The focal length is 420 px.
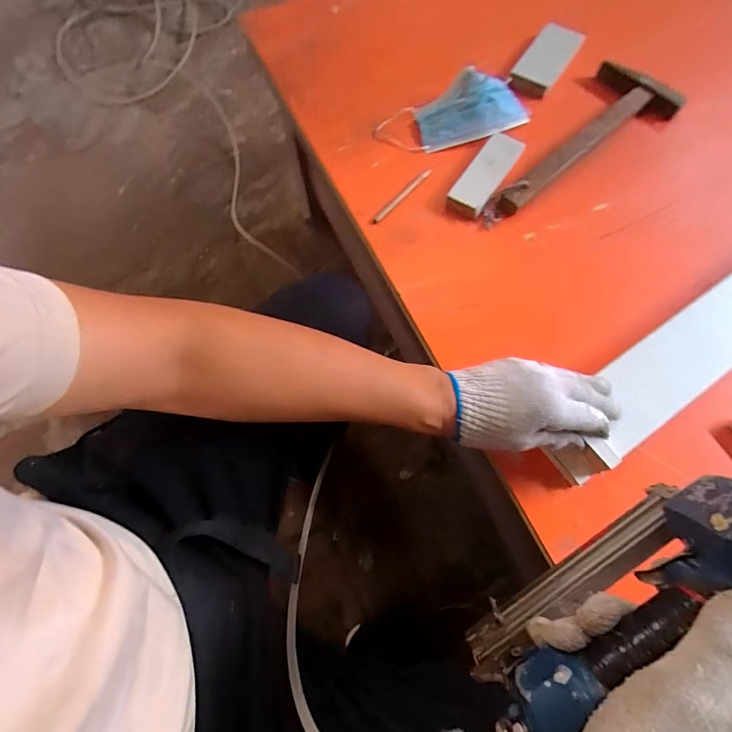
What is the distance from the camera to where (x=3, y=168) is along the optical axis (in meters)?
1.31

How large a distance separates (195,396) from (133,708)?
20.3cm

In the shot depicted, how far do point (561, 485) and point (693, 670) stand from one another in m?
0.25

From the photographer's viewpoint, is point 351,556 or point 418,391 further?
point 351,556

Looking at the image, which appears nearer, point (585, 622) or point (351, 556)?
point (585, 622)

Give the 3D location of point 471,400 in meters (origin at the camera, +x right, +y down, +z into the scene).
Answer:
(0.097, 0.032, 0.379)

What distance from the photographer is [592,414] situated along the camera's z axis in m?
0.38

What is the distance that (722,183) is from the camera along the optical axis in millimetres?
581

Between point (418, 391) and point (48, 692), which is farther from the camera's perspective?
point (418, 391)

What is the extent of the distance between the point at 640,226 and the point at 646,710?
54.9 centimetres

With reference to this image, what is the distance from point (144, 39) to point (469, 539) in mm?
2076

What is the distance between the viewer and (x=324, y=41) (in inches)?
35.27

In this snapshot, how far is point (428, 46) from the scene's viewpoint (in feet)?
2.91

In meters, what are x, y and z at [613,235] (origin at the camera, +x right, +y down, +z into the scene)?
(0.327, -0.171, 0.545)

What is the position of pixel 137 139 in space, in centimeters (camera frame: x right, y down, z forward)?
(-73.2, -72.7, 135.1)

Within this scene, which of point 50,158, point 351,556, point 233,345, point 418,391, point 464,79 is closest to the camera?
point 233,345

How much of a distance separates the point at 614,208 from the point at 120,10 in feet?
6.77

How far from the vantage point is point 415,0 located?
779 mm

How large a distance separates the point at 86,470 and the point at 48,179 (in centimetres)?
131.3

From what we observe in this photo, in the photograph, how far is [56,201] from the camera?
130.2 cm

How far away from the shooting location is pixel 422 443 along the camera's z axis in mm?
913

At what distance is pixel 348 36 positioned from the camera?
87.5 cm

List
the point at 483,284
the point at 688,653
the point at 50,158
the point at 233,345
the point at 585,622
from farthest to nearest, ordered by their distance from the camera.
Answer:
the point at 50,158, the point at 483,284, the point at 233,345, the point at 585,622, the point at 688,653
